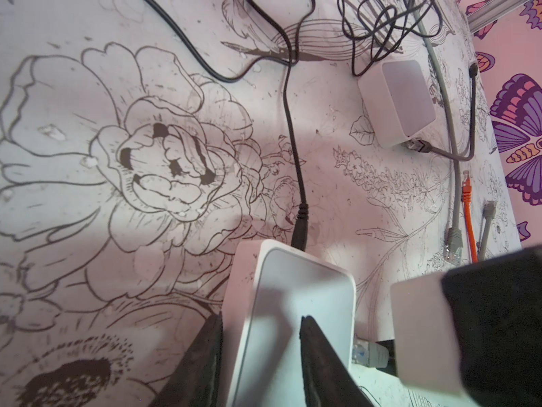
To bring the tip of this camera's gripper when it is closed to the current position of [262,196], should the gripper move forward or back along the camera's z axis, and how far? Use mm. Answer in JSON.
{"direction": "forward", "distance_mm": 35}

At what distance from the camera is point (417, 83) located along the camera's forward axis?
0.795 ft

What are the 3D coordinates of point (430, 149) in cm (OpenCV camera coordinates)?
(17.7, -5.6, 26.2)

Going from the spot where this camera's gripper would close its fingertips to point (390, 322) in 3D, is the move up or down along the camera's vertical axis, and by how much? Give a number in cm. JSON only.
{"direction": "down", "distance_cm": 3.9}

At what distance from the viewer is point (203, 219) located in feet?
0.35

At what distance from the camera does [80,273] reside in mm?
78

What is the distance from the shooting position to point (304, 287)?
10.5cm

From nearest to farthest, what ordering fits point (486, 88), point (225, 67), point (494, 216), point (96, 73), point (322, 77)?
point (96, 73)
point (225, 67)
point (322, 77)
point (494, 216)
point (486, 88)

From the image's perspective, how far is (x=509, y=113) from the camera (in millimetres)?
584

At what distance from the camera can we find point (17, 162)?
0.07m

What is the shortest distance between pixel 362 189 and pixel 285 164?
83 millimetres

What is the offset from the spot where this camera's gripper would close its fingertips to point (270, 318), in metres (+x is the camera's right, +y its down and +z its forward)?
(0.004, -0.006, -0.003)

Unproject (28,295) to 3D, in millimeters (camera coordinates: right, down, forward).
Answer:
(-77, 27, 70)

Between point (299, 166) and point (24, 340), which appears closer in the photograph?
point (24, 340)

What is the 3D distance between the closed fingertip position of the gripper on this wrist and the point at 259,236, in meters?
0.04

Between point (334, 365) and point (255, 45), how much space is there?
0.525 feet

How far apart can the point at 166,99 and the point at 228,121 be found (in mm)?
32

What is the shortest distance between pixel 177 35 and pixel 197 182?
72 millimetres

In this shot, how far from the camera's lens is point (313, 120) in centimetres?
16.7

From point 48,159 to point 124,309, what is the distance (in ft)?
0.19

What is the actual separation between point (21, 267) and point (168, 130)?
6.9cm

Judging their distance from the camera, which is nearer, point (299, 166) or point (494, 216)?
point (299, 166)

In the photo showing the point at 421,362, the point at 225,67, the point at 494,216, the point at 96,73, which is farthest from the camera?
the point at 494,216

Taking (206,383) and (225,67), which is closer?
(206,383)

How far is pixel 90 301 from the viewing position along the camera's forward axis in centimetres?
7.9

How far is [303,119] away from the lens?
16.1 centimetres

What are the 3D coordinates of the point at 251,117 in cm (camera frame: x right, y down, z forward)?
(-1.2, -4.7, 13.3)
